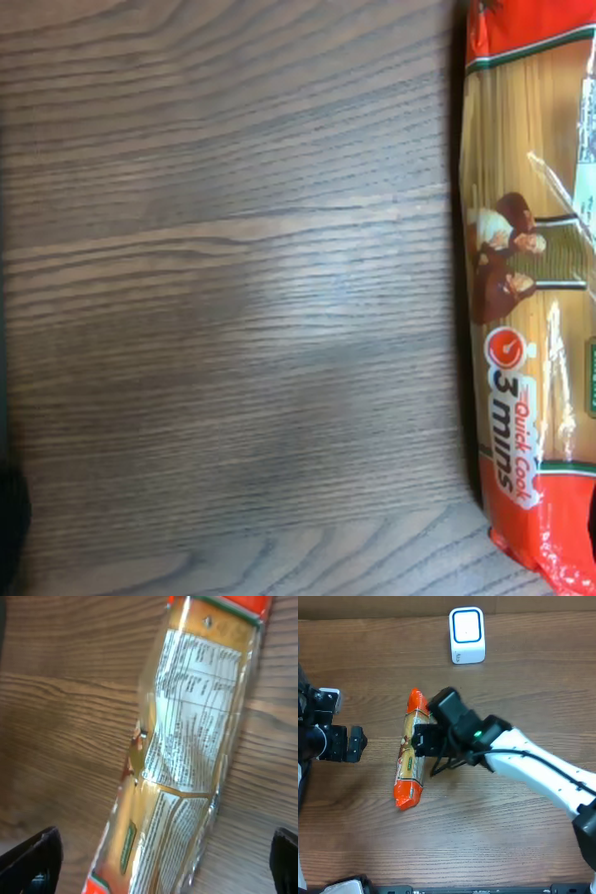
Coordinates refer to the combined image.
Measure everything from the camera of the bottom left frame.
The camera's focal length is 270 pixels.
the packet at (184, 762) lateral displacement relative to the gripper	Right 1.1 cm.
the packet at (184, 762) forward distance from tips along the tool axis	6.1 cm.
